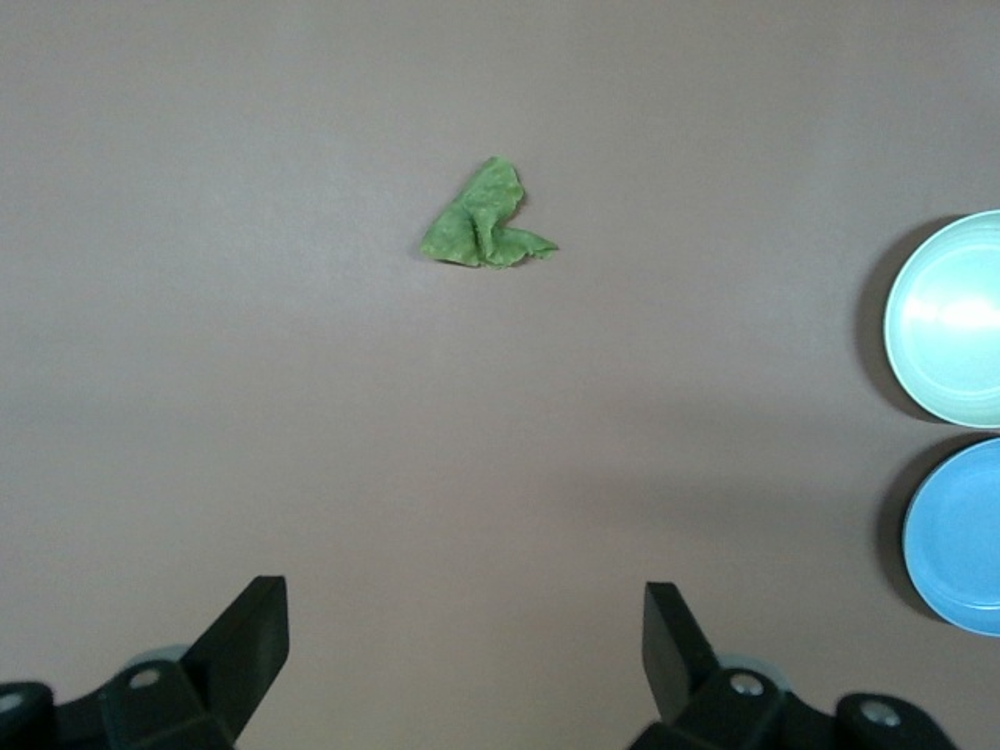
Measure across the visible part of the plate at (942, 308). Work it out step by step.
True span ≈ 17.2 cm
Edges: (942, 230), (942, 417)
Span in the image = 417 − 230 = 187 px
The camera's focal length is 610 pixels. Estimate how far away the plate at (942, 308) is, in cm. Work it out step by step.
Distance = focal length × true span / span in the image = 610 × 17.2 / 187 = 56.1 cm
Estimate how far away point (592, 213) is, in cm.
57.2
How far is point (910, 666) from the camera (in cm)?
60.9
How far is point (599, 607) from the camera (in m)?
0.615
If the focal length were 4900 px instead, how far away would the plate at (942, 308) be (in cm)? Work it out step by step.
Distance = focal length × true span / span in the image = 4900 × 17.2 / 187 = 450.7 cm
